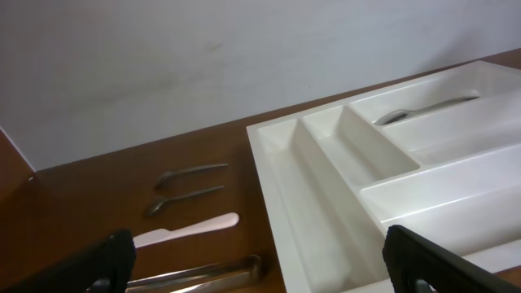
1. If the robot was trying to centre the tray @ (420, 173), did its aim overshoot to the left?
yes
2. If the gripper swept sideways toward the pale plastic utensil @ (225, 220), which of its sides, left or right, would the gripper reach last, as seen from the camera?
left
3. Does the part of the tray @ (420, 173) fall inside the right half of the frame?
yes
